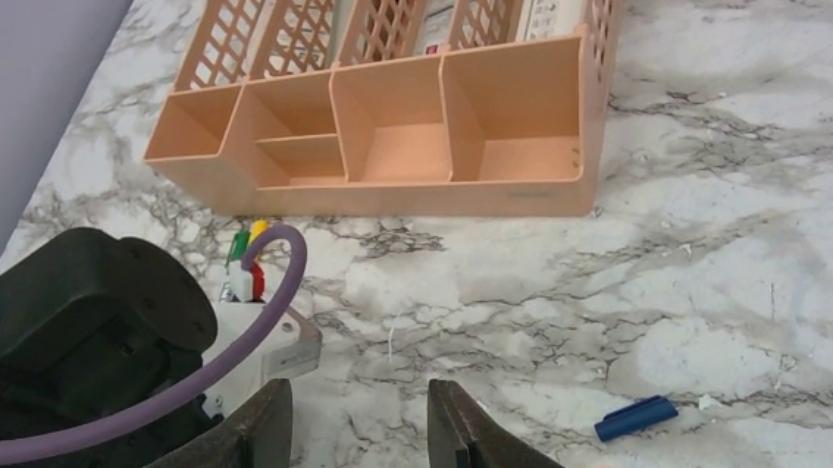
Relative to my fingers, the peach organizer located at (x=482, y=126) is on my right.
Measured from the fingertips, the blue cap is 21.3 centimetres away.
